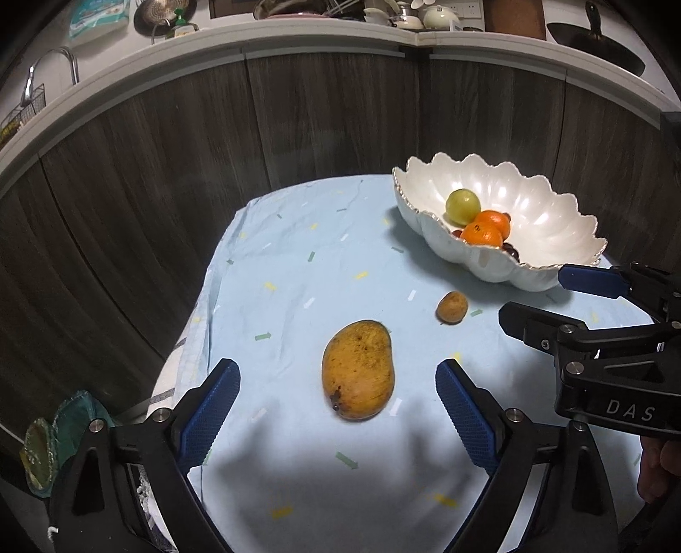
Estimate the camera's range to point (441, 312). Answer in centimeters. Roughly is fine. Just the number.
21

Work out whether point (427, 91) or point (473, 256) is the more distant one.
point (427, 91)

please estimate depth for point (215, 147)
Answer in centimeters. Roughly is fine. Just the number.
37

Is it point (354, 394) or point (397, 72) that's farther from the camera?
point (397, 72)

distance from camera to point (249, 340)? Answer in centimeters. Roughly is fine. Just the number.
21

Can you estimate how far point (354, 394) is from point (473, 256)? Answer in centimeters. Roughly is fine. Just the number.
14

